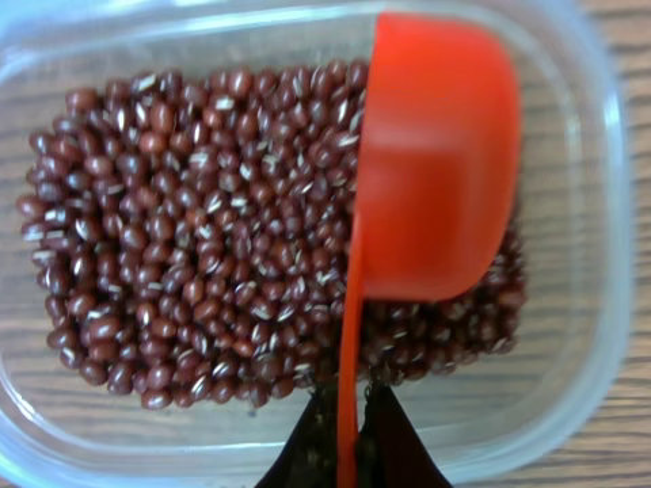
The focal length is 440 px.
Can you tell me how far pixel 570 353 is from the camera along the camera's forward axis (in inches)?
6.41

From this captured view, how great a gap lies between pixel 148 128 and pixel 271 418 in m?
0.118

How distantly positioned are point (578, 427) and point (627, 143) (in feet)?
0.368

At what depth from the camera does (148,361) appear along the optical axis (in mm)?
133

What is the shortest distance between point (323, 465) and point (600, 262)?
5.66 inches

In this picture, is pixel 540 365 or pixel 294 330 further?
pixel 540 365

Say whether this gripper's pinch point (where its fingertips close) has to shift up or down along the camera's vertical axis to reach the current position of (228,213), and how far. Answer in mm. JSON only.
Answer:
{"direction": "up", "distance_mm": 43}

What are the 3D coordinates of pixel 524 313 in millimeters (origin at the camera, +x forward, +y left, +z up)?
(162, -76, -27)

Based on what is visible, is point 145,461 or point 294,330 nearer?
point 294,330

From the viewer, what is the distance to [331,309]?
129mm

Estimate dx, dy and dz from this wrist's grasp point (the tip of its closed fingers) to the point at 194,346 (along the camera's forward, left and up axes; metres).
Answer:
(0.038, 0.046, 0.004)

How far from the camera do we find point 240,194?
13.2cm

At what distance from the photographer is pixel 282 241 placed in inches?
5.15

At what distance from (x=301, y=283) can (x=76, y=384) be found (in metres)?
0.118

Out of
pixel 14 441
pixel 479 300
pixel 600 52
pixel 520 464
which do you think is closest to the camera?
pixel 479 300

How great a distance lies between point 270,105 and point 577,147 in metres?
0.110

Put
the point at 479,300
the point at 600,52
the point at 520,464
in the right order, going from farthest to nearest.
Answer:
1. the point at 520,464
2. the point at 600,52
3. the point at 479,300

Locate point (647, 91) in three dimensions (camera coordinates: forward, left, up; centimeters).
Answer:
(14.8, -11.7, 5.5)

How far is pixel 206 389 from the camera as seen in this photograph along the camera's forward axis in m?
0.132

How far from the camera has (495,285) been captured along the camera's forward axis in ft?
0.407

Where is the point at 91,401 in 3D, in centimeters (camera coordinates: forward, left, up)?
(18.7, 9.4, -6.4)

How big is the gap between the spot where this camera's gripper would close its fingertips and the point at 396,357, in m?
0.033

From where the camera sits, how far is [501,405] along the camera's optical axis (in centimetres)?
16.9

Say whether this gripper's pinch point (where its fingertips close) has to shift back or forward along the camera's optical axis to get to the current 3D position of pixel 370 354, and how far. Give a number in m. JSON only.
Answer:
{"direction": "forward", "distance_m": 0.030}

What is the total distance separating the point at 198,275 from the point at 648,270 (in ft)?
0.530

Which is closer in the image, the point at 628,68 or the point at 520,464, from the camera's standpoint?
the point at 628,68

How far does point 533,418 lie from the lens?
0.551 feet
